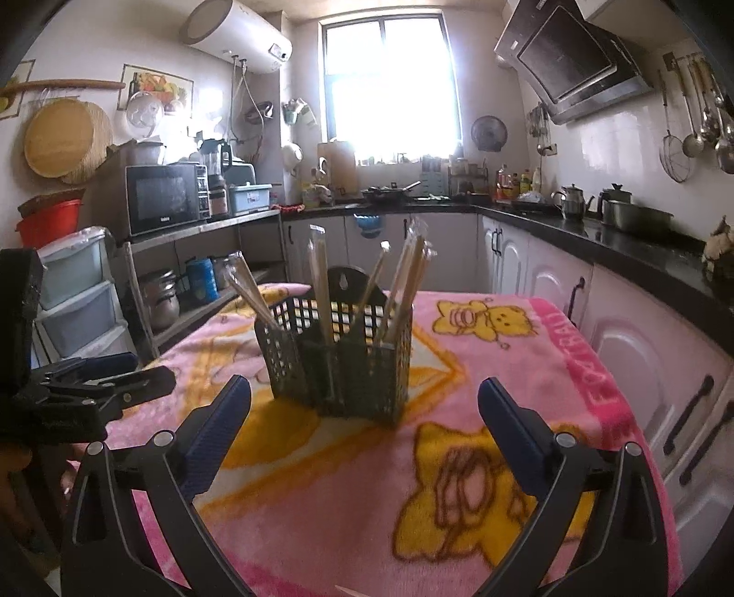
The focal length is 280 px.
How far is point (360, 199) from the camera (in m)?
2.133
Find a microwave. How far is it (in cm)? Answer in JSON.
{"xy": [136, 199], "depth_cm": 70.3}
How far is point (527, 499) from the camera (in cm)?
17.6
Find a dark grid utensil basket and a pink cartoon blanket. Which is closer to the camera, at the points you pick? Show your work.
Dark grid utensil basket: pixel (350, 378), depth ≈ 29.4 cm
Pink cartoon blanket: pixel (312, 504), depth ≈ 20.4 cm
Depths: 20.4 < 29.4
Closer to the camera: pink cartoon blanket
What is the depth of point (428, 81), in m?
1.778
